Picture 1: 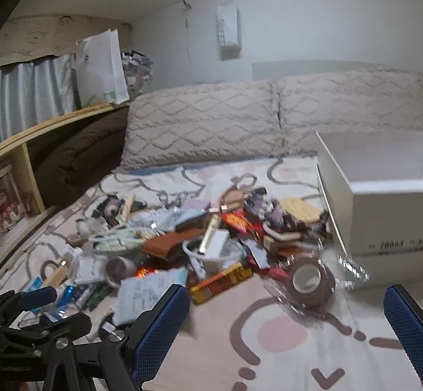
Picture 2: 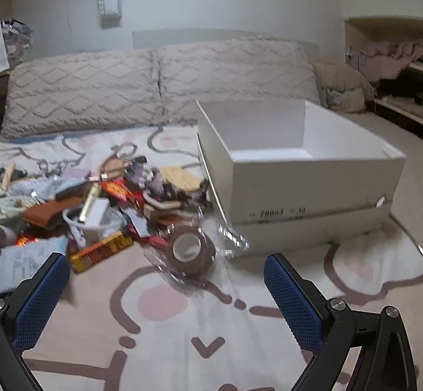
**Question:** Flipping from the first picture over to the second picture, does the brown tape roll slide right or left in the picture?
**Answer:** left

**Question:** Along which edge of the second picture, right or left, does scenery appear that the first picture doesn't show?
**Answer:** right

